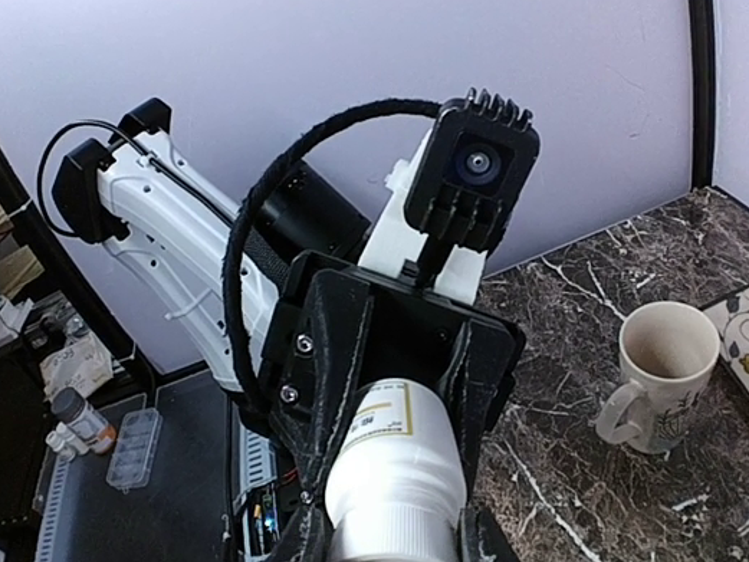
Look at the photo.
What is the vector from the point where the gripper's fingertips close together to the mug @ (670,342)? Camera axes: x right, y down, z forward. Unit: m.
0.263, 0.008, 0.317
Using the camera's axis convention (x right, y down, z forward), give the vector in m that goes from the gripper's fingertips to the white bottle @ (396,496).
0.001, -0.010, -0.005
